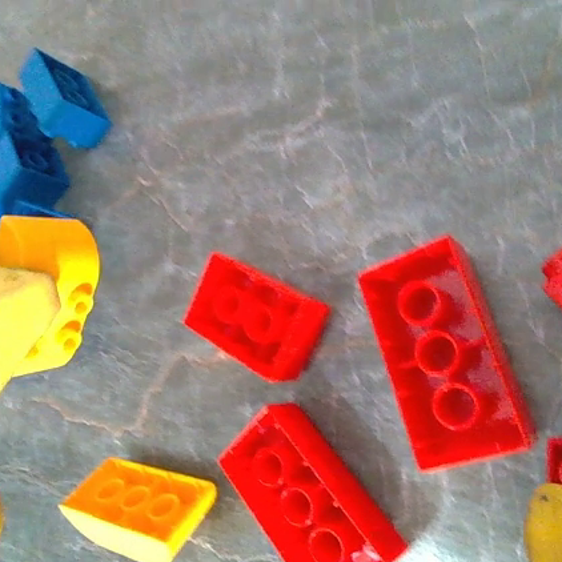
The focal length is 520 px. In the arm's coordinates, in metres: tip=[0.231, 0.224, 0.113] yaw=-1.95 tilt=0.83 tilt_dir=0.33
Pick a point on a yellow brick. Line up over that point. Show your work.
Yellow brick: at (137, 510)
Where the gripper would land: (410, 462)
Gap right in the image ~ -0.112 m
Gap up in the image ~ -0.026 m
Image right, in the arm's axes = (cos(yaw), sin(yaw)) = (cos(-1.95), sin(-1.95)) = (-0.370, -0.929)
Image up, in the arm's axes = (-sin(yaw), cos(yaw)) = (0.929, -0.370)
Move = gap right * image right + gap up * image up = -0.112 * (-0.370, -0.929) + (-0.026) * (0.929, -0.370) = (0.017, 0.114) m
Target = tip + move = (0.231, 0.224) + (0.017, 0.114) = (0.248, 0.338) m
Distance to move = sqrt(0.017**2 + 0.114**2) = 0.115 m
Already lined up (within 0.02 m)? 0.115 >= 0.02, so no
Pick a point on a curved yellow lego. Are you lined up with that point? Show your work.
Curved yellow lego: at (57, 248)
Where the gripper would land: (410, 462)
Gap right in the image ~ -0.101 m
Gap up in the image ~ 0.070 m
Image right, in the arm's axes = (cos(yaw), sin(yaw)) = (cos(-1.95), sin(-1.95)) = (-0.370, -0.929)
Image up, in the arm's axes = (-sin(yaw), cos(yaw)) = (0.929, -0.370)
Move = gap right * image right + gap up * image up = -0.101 * (-0.370, -0.929) + 0.070 * (0.929, -0.370) = (0.102, 0.068) m
Target = tip + move = (0.231, 0.224) + (0.102, 0.068) = (0.333, 0.292) m
Distance to move = sqrt(0.102**2 + 0.068**2) = 0.123 m
Lined up (within 0.02 m)? 0.123 >= 0.02, so no
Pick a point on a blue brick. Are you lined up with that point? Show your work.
Blue brick: at (68, 111)
Where the gripper would land: (410, 462)
Gap right in the image ~ -0.167 m
Gap up in the image ~ 0.162 m
Image right, in the arm's axes = (cos(yaw), sin(yaw)) = (cos(-1.95), sin(-1.95)) = (-0.370, -0.929)
Image up, in the arm's axes = (-sin(yaw), cos(yaw)) = (0.929, -0.370)
Move = gap right * image right + gap up * image up = -0.167 * (-0.370, -0.929) + 0.162 * (0.929, -0.370) = (0.212, 0.095) m
Target = tip + move = (0.231, 0.224) + (0.212, 0.095) = (0.443, 0.319) m
Distance to move = sqrt(0.212**2 + 0.095**2) = 0.232 m
Lined up (within 0.02 m)? 0.232 >= 0.02, so no
